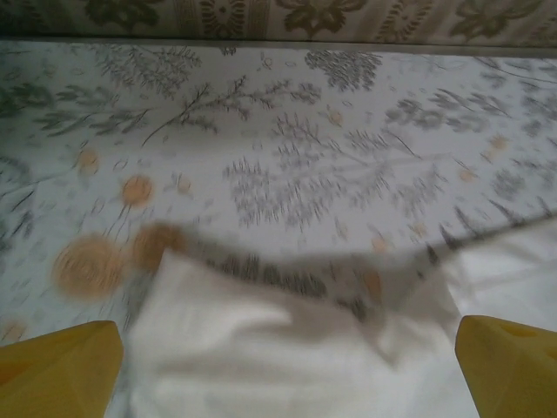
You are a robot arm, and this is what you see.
Question: How far is the point at (155, 64) from me, looking through this camera?
a: 44 centimetres b: 7 centimetres c: 13 centimetres d: 24 centimetres
Answer: d

Question: How far into the scene is the point at (362, 388), counting from the camera?
a: 19 centimetres b: 30 centimetres c: 12 centimetres d: 49 centimetres
Answer: a

Question: Please give distance of the point at (362, 388) from the point at (513, 275).
a: 15 centimetres b: 40 centimetres c: 67 centimetres d: 24 centimetres
Answer: a

Question: Depth to the point at (240, 122), please.
a: 80 centimetres b: 13 centimetres c: 24 centimetres d: 44 centimetres
Answer: c

Question: How far is the point at (513, 275) from where the picture was taken?
a: 16 centimetres b: 37 centimetres c: 24 centimetres d: 11 centimetres
Answer: c

Question: Does the point at (214, 328) sit beyond the 30 centimetres mark from the camera?
a: No b: Yes
Answer: a

